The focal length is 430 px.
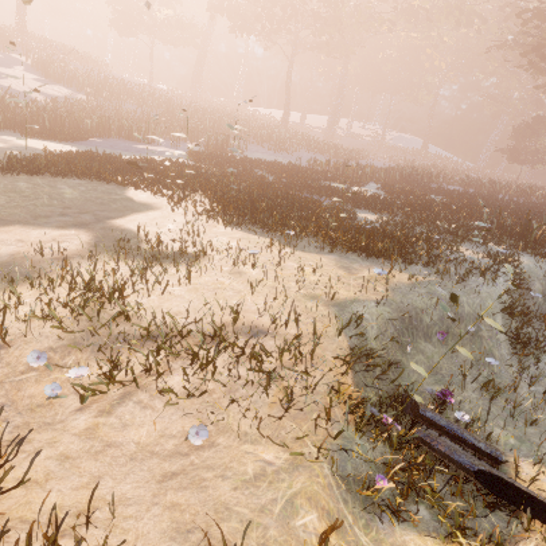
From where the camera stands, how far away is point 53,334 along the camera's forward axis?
5417 millimetres

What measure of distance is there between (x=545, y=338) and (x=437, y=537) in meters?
6.91

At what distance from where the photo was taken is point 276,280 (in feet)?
24.7

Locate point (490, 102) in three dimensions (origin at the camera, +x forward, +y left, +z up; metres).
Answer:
(62.57, -31.85, 24.59)

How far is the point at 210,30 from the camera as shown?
2156 inches

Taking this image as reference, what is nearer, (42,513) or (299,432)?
(42,513)

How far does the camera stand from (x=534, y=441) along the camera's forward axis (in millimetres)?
5557

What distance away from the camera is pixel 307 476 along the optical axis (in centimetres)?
395

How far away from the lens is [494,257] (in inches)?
405

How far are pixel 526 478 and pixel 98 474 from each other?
481 centimetres

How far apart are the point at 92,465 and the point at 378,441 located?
2988mm

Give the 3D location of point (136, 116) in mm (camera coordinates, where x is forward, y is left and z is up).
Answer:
(34343, 10177, 11687)

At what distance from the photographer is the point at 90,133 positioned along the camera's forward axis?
2375 cm

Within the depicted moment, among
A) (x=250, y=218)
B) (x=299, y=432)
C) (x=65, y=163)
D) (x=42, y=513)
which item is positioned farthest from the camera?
(x=65, y=163)

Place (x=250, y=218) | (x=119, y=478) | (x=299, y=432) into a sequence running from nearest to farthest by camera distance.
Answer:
(x=119, y=478) < (x=299, y=432) < (x=250, y=218)

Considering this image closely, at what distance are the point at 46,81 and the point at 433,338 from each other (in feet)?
117

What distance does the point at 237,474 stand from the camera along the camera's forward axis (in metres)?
4.04

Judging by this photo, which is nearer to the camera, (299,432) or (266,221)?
(299,432)

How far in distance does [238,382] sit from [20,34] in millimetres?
50340

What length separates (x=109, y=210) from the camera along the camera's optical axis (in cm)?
1078

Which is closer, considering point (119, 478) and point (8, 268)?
point (119, 478)

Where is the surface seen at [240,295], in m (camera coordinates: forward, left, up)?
(6.83, 0.50, -0.38)

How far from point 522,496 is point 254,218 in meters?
8.22
